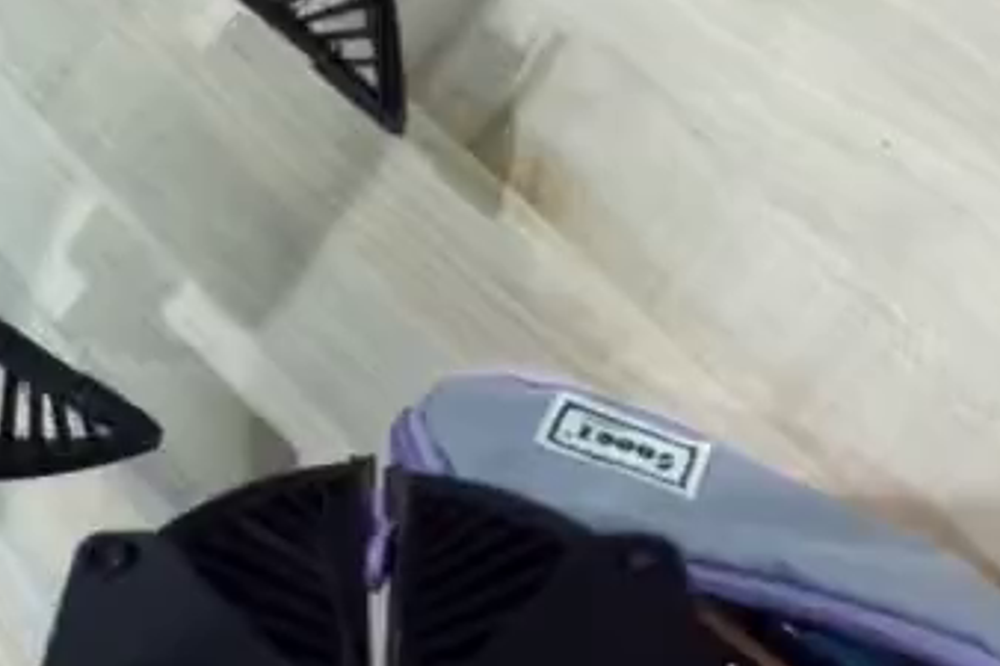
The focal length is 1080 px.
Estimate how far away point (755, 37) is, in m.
0.31
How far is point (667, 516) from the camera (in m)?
0.23
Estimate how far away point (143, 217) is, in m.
0.37
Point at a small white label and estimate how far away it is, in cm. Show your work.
Pixel: (587, 433)
Edges: (546, 417), (703, 470)
Apparent span = √((703 - 546)² + (470 - 417)²) = 166 px
True span ≈ 3.9 cm
Distance = focal length × true span / apparent span = 1080 × 3.9 / 166 = 25.4 cm
